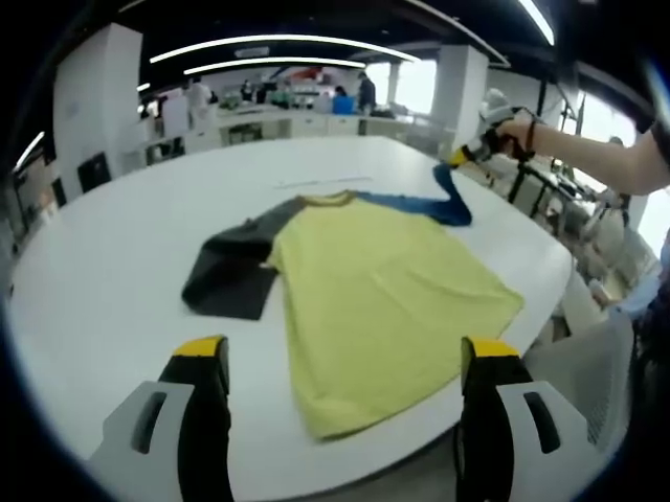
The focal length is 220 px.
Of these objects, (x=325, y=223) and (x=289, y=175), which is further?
(x=289, y=175)

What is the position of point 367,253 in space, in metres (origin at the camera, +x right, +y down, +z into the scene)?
(0.038, 0.009, 0.346)

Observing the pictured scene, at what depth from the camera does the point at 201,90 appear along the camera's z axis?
8.407 feet

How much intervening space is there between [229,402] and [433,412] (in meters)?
0.200

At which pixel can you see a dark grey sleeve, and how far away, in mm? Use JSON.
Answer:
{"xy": [230, 277], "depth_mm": 277}

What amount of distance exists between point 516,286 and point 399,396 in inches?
11.75

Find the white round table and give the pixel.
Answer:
(93, 303)

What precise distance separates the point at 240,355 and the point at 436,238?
369 millimetres

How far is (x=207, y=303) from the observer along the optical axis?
24.3 centimetres

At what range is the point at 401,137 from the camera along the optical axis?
8.803ft

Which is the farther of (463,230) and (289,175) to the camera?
(289,175)

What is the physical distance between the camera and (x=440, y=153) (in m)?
2.508

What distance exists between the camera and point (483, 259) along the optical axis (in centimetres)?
35.8

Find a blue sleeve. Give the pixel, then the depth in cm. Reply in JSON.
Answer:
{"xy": [418, 205], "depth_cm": 48.7}

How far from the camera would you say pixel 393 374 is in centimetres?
19.7

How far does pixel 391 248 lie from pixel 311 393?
0.255 m

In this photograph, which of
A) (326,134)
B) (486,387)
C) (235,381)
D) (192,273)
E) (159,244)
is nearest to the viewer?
(486,387)

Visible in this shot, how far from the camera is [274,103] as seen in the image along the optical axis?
458.6 centimetres

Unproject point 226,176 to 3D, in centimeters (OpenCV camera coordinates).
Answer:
(-35.4, -21.6, 58.1)

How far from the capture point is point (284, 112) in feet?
7.773
